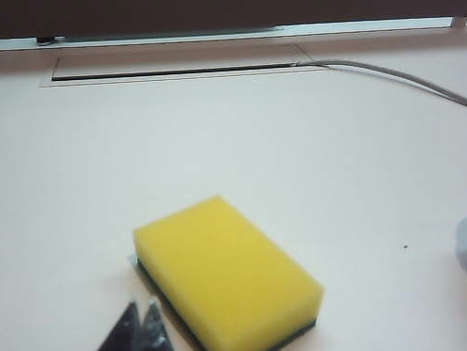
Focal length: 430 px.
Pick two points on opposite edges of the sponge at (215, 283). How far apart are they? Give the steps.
Actual size: about 7.4 cm
Endpoints: (178, 312), (272, 241)
Size in the image = sqrt((272 - 178)^2 + (312 - 241)^2) = 118 px
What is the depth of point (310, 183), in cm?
37.9
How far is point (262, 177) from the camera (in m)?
0.386
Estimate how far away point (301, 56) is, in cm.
64.5
